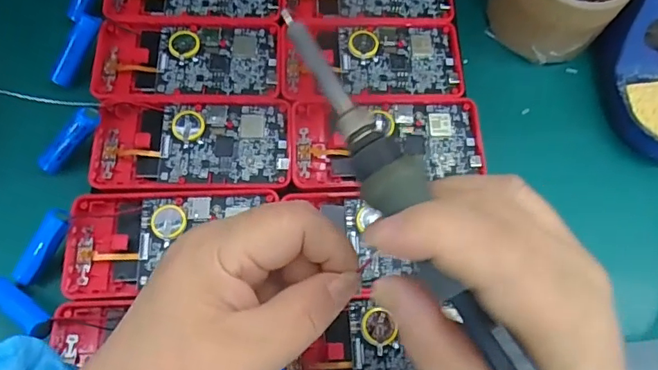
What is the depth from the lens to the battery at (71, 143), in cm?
32.0
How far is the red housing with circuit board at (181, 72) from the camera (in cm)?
34.5
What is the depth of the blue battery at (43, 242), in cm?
29.4
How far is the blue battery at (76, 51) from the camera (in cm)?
34.2
